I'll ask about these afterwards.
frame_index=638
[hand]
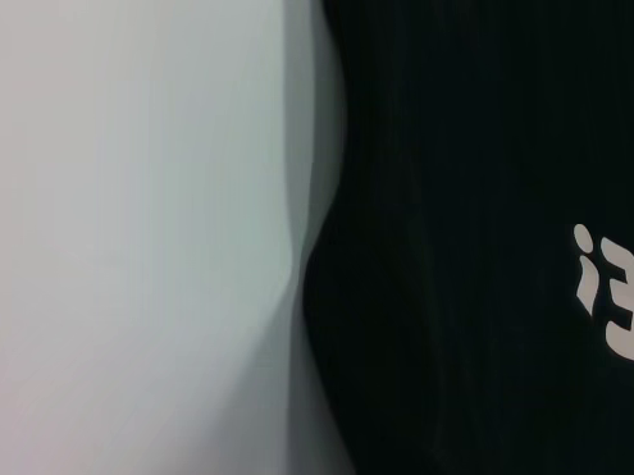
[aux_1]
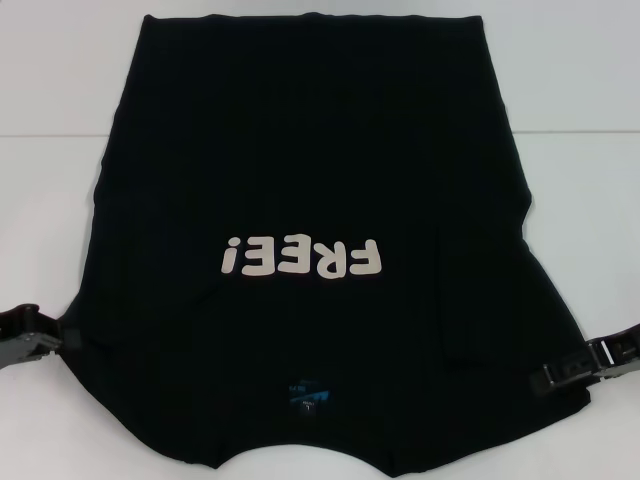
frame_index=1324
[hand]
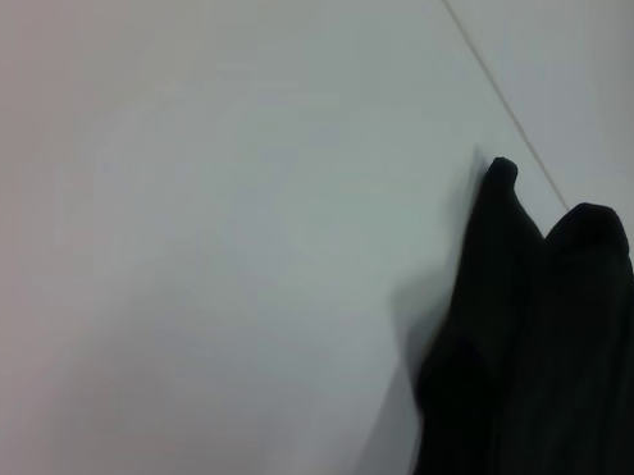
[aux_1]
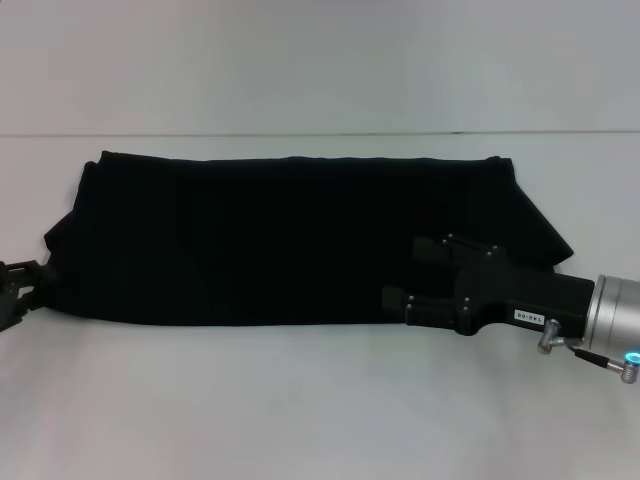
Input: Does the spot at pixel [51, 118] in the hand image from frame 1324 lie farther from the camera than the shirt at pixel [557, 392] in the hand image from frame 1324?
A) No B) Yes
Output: A) No
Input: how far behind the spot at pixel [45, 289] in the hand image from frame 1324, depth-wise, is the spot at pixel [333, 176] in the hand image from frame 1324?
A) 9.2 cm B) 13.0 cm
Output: A) 9.2 cm
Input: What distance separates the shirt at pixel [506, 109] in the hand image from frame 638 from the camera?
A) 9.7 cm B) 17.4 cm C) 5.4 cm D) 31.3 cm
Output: D) 31.3 cm
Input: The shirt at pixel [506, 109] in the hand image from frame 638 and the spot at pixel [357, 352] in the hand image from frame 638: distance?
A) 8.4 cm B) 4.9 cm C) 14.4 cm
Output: C) 14.4 cm
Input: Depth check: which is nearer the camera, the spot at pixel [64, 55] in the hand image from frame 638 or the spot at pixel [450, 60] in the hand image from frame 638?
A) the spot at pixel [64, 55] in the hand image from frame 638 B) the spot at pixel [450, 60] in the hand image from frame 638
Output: A) the spot at pixel [64, 55] in the hand image from frame 638
